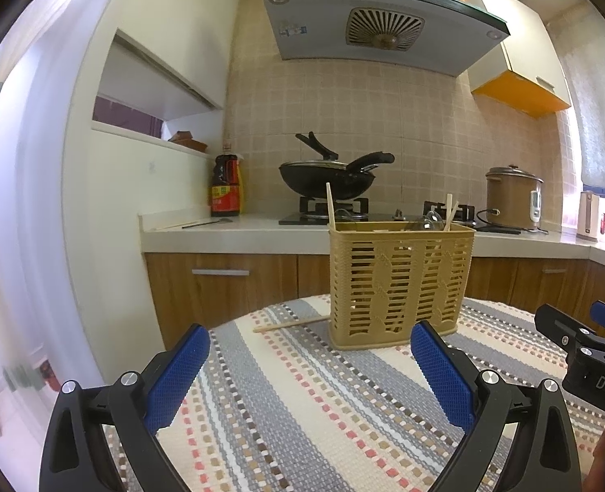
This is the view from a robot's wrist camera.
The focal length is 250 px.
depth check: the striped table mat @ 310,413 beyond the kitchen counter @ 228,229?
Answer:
No
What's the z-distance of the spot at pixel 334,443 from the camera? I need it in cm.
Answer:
15.3 centimetres
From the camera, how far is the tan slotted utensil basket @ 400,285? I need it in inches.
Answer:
10.4 inches
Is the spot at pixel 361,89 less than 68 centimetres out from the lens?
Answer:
No
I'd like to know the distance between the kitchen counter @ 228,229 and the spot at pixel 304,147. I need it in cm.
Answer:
66.7 centimetres
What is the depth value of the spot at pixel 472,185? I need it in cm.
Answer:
99.8 centimetres
